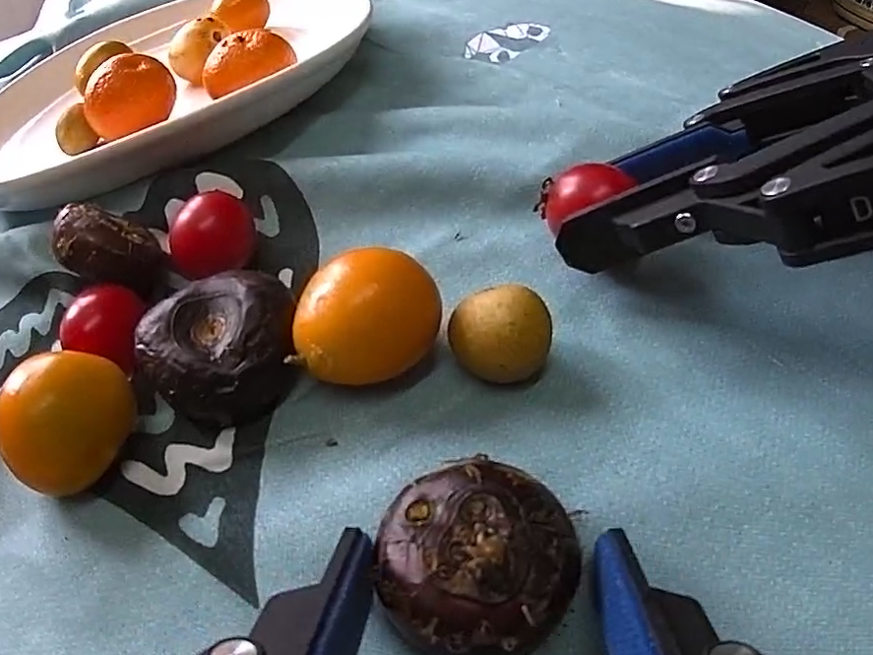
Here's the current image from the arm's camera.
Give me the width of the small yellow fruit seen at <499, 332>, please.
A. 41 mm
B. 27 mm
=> B. 27 mm
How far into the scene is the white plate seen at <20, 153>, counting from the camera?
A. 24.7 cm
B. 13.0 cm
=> A. 24.7 cm
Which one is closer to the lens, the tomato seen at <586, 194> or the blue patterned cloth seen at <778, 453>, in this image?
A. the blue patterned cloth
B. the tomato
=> A. the blue patterned cloth
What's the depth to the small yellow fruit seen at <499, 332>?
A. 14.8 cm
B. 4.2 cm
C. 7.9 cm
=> A. 14.8 cm
